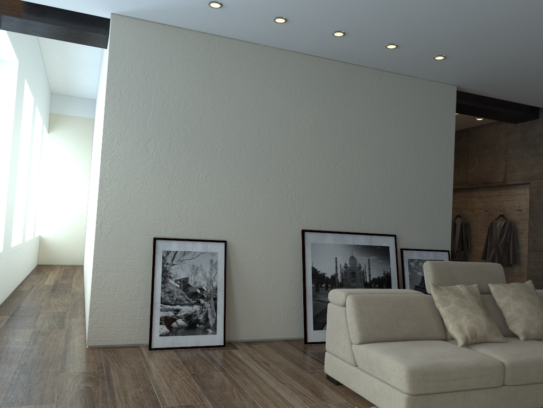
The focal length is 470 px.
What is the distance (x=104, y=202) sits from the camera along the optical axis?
13.8ft

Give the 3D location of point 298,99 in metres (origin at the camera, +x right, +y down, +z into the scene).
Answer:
(0.28, -1.10, 4.95)

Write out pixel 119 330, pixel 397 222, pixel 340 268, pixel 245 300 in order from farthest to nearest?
pixel 397 222
pixel 340 268
pixel 245 300
pixel 119 330

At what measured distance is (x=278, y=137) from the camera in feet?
15.9

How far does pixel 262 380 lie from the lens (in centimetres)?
351

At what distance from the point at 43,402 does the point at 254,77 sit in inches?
133

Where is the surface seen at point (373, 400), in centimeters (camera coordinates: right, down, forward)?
(65, 125, 300)

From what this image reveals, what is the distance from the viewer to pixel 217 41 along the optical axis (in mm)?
4637

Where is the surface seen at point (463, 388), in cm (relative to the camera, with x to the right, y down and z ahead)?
(116, 112, 286)

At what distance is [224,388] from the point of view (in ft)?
10.8

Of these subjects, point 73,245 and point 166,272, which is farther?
point 73,245

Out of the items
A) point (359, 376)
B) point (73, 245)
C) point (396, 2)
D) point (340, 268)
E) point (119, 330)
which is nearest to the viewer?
point (359, 376)

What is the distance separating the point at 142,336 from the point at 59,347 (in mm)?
695

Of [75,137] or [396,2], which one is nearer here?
[396,2]

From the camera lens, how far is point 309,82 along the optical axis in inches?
197

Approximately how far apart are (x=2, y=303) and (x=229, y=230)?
3369mm

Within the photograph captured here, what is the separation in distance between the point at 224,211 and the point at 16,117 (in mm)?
3294

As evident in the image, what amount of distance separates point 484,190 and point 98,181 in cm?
606

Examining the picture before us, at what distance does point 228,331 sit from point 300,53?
2.95 m

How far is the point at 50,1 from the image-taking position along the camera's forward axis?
13.5 feet

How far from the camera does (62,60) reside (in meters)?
8.56

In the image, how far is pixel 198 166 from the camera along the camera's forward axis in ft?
14.9
